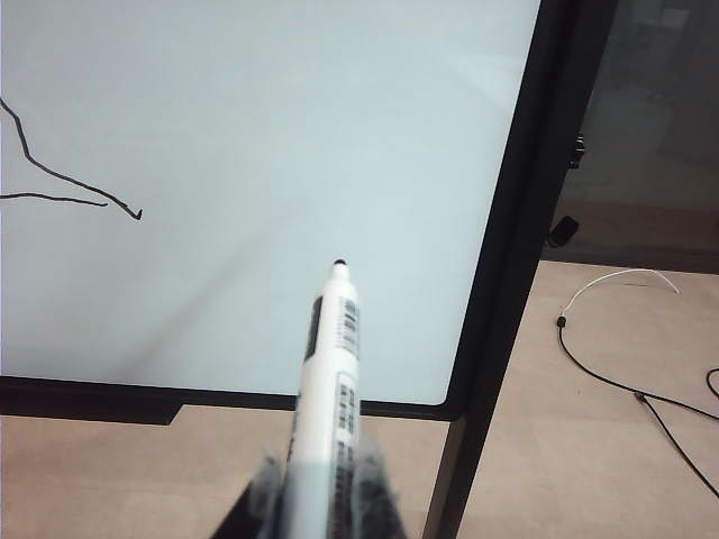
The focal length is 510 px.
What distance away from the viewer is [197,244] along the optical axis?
1.193ft

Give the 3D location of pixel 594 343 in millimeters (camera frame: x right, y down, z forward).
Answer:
(786, 258, 1761)

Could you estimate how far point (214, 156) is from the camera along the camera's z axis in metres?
0.331

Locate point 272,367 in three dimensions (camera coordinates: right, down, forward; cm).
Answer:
(-7.8, 8.3, 42.4)

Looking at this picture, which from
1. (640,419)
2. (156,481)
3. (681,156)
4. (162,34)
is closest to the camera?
(162,34)

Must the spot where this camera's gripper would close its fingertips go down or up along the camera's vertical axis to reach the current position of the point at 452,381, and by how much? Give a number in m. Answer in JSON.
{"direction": "down", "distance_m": 0.056}

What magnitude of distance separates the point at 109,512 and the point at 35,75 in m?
0.987

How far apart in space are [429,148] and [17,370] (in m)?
0.375

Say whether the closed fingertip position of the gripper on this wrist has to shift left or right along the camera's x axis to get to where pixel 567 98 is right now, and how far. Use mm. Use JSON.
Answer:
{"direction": "right", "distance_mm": 124}

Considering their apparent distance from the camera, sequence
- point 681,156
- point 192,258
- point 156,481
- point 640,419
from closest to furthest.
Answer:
point 192,258
point 156,481
point 640,419
point 681,156

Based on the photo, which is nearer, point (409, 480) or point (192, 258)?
point (192, 258)

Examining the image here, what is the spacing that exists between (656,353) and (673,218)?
0.779 meters

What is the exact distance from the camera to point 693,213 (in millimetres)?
2220

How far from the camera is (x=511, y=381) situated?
1525mm

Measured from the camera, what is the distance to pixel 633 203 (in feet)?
7.154

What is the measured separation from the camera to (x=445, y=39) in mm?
296

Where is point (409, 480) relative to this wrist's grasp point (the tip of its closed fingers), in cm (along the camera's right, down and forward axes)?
(10.6, 43.8, 105.2)

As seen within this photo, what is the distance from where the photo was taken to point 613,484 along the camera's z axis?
1.218 meters

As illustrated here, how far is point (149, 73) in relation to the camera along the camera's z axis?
1.000 feet

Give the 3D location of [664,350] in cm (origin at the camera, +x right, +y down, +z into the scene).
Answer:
(102.8, 28.6, 176.8)

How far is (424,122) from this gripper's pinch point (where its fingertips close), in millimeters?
262

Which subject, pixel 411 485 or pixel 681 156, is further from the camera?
pixel 681 156

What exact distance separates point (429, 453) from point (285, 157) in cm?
104.7

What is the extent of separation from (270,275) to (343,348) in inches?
10.38

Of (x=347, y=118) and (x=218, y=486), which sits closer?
(x=347, y=118)

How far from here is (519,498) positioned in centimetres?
115.7

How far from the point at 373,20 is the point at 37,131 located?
219 millimetres
